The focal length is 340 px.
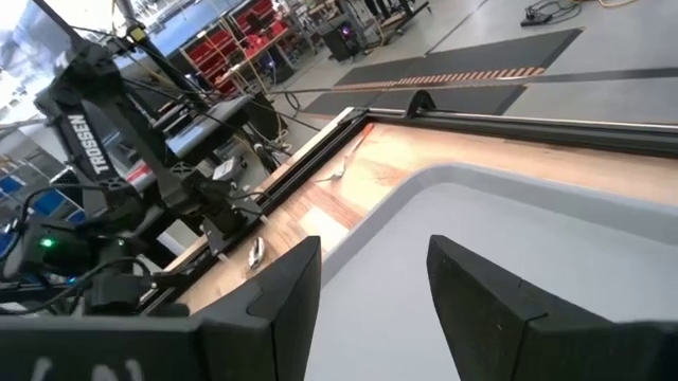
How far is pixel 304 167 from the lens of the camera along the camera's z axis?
747 millimetres

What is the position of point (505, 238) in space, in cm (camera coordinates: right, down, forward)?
(15.7, 4.5, 33.1)

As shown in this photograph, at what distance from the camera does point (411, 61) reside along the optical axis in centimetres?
347.5

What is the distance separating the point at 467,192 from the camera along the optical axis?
0.411 m

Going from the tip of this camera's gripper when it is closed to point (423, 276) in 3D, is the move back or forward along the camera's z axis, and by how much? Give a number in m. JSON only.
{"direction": "forward", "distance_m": 0.248}

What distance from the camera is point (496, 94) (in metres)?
2.150

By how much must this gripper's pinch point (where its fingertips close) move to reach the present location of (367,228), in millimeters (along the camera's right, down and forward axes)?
(21, 29, 346)

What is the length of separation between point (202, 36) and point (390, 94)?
2.650m

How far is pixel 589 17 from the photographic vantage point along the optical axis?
2.188 metres

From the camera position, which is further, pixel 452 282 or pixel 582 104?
pixel 582 104

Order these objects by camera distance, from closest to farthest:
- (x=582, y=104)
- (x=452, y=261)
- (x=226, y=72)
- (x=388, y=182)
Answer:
(x=452, y=261), (x=388, y=182), (x=582, y=104), (x=226, y=72)

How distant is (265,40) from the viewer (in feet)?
14.795

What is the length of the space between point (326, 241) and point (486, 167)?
246 mm

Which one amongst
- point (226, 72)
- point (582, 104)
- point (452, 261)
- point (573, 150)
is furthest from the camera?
point (226, 72)

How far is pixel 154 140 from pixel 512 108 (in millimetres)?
1911

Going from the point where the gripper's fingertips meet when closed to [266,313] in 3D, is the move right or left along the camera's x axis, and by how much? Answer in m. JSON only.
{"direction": "left", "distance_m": 0.024}

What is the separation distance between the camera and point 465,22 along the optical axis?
135.57 inches

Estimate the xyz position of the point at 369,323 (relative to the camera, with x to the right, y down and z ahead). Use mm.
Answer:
(27, 136, 354)

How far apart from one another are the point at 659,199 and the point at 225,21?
4.834 metres

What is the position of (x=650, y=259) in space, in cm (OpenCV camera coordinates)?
(22.5, 4.9, 24.8)

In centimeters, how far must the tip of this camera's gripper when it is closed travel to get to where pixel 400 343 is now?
24.3

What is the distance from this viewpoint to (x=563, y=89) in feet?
5.946

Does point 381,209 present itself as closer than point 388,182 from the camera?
Yes

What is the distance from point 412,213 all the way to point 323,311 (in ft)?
0.541

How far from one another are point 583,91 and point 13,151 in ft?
16.955

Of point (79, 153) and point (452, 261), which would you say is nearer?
point (452, 261)

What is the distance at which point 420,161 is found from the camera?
0.529 m
